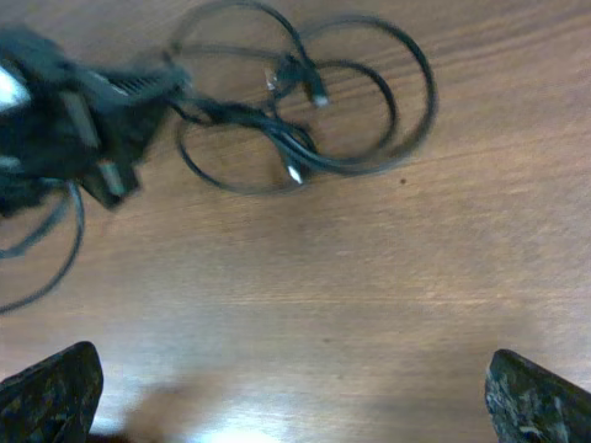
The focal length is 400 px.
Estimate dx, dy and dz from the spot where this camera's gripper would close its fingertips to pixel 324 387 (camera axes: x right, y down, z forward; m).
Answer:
(0.024, 0.100, 0.230)

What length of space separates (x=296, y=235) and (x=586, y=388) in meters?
0.230

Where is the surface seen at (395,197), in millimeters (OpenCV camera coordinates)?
(79, -19, 316)

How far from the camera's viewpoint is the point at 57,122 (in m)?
0.228

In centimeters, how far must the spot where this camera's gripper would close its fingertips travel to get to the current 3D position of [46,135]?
21.1

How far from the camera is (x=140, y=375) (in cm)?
42.8

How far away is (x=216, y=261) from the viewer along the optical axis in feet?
1.303

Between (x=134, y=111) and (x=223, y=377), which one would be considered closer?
(x=134, y=111)

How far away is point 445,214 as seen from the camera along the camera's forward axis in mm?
296

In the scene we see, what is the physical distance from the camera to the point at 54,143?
9.04 inches

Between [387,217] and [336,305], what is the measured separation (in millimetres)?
83

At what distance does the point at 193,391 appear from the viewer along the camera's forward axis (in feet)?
1.281

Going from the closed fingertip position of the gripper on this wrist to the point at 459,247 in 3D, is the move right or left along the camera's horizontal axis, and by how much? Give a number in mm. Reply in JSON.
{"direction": "right", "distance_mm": 119}

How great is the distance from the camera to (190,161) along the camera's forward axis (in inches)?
17.02

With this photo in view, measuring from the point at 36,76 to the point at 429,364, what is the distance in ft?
1.013

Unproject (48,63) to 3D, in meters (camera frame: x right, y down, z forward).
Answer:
(-0.136, -0.088, 0.219)

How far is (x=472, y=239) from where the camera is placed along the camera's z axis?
285 mm

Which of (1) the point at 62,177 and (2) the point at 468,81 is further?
(2) the point at 468,81

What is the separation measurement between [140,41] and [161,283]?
310mm

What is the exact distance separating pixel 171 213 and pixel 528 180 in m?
0.338

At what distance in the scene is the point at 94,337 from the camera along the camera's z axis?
1.551 ft

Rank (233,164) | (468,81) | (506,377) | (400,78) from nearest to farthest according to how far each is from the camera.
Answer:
(506,377), (468,81), (400,78), (233,164)

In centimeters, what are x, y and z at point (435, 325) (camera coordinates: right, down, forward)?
(10.2, 7.6, 29.0)

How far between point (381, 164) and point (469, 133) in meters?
0.070

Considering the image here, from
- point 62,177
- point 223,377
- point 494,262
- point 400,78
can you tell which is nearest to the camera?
point 62,177

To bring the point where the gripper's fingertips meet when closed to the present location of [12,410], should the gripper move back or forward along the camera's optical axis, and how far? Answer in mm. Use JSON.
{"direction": "back", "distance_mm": 28}

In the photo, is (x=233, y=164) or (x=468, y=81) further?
(x=233, y=164)
